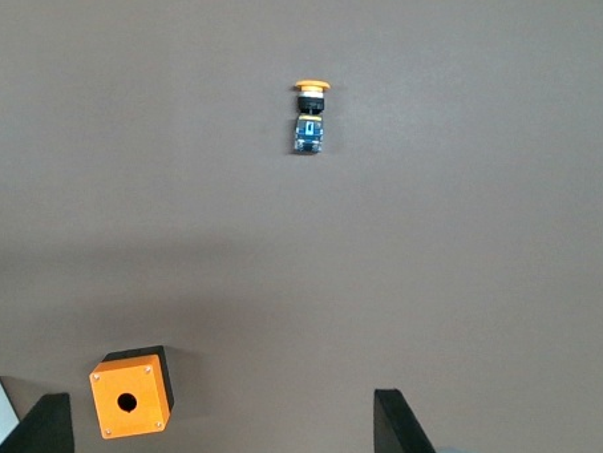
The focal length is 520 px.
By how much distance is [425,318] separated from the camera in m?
0.634

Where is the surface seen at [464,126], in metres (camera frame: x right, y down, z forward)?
(0.187, -0.116, 0.608)

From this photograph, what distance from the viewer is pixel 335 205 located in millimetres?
610

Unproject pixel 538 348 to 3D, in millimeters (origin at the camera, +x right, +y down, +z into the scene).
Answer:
(285, 147, 648)

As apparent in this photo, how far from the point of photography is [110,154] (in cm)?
58.5

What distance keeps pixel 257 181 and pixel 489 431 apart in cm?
42.0

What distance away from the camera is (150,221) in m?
0.598

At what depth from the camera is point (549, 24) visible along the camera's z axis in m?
0.600

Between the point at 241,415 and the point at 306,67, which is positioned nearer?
the point at 306,67

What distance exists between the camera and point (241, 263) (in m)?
0.611

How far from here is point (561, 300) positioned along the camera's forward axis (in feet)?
2.108

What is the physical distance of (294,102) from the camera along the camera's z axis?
1.942 feet

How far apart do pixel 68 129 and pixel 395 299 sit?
436mm

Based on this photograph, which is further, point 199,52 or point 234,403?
point 234,403

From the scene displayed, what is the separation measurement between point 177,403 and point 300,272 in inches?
8.78

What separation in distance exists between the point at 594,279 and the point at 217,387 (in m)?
0.471

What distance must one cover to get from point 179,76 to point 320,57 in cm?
16.3

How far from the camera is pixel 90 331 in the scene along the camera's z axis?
1.996 ft

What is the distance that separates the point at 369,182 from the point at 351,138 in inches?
2.19

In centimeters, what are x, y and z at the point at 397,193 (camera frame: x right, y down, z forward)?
(11.1, -3.9, 61.3)

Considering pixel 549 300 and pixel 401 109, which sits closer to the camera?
pixel 401 109
